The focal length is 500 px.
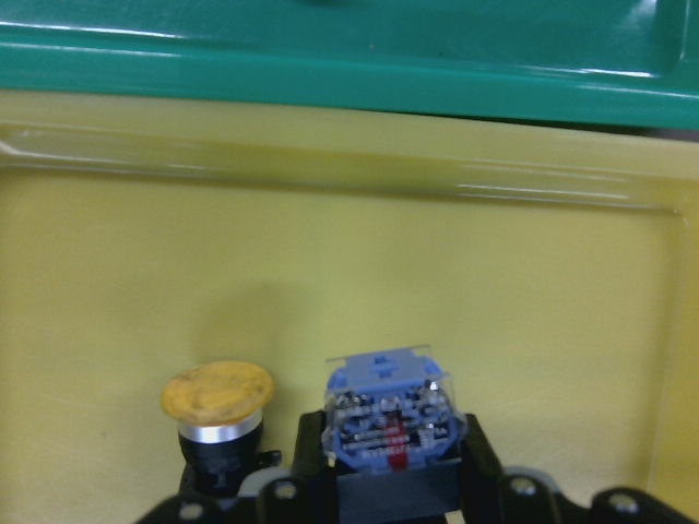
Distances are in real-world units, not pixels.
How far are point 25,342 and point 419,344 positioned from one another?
0.153m

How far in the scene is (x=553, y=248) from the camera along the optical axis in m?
0.218

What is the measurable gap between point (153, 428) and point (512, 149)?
0.575 ft

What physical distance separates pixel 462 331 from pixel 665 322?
0.101 m

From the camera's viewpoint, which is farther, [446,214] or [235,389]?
[446,214]

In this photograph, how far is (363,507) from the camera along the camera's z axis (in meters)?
0.132

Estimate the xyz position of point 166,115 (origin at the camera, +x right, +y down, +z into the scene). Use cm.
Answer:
(-5.9, -4.5, 15.8)

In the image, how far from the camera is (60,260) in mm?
186

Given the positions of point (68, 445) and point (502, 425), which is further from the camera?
point (502, 425)

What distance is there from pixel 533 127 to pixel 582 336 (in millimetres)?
101

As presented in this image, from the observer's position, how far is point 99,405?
0.196 m

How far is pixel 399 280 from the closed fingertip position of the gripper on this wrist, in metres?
0.071

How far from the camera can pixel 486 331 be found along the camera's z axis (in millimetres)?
218

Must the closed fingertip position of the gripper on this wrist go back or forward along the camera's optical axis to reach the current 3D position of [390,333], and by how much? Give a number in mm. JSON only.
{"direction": "forward", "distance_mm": 51}

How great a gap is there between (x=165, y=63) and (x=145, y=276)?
0.079 m

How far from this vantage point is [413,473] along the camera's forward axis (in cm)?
13.3

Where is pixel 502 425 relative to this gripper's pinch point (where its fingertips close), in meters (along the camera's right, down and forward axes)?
(0.055, 0.015, 0.067)

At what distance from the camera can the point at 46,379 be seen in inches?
7.56

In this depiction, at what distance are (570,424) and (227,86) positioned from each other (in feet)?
0.674

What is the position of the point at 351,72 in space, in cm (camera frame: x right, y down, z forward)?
(-0.2, -6.2, 16.7)

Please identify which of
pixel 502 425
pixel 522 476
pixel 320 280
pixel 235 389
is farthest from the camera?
pixel 502 425

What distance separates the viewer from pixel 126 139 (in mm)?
160

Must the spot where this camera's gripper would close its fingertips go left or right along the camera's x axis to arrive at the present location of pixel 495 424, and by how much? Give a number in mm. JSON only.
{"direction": "right", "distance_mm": 52}

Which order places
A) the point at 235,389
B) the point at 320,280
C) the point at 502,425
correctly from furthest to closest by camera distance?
the point at 502,425, the point at 320,280, the point at 235,389

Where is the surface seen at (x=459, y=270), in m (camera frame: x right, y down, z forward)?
(0.043, 0.005, 0.212)

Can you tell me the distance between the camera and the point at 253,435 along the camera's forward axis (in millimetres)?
179

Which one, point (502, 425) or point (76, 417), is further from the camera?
point (502, 425)
